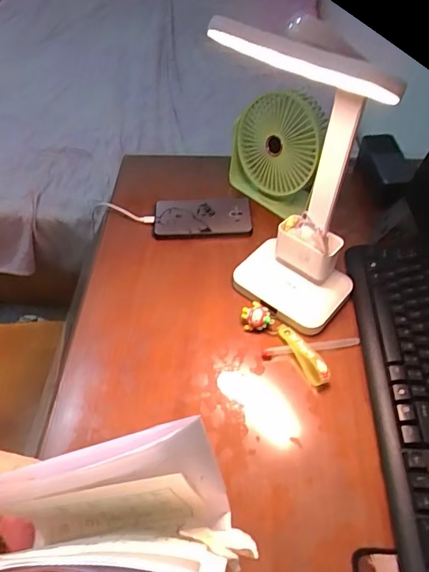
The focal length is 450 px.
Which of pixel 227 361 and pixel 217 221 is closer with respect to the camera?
pixel 227 361

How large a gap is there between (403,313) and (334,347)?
0.10 metres

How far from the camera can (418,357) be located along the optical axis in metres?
0.52

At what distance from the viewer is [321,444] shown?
19.30 inches

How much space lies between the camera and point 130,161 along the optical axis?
32.57 inches

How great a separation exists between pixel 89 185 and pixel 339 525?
102.7 centimetres

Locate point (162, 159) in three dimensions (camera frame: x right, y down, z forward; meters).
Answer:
(-0.096, -0.233, 0.823)

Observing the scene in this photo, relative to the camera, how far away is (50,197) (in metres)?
1.19

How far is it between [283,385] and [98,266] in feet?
1.03

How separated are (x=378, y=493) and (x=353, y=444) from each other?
0.05 m

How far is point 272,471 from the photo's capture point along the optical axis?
0.47m

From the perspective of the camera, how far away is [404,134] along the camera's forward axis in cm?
73.1

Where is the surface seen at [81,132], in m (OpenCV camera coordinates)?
(-0.408, -0.473, 1.372)

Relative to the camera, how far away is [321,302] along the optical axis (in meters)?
0.58

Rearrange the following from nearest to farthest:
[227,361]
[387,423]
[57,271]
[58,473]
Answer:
[58,473]
[387,423]
[227,361]
[57,271]

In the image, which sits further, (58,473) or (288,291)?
(288,291)

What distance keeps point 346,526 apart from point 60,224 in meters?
1.03

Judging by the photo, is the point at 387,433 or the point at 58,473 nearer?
the point at 58,473

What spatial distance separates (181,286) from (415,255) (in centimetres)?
32.8

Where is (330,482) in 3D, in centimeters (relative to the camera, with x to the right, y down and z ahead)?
(12.0, 20.3, 46.3)

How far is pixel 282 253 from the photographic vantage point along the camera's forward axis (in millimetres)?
590

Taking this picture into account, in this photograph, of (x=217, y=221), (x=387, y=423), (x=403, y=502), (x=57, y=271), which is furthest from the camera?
(x=57, y=271)

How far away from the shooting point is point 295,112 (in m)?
0.60
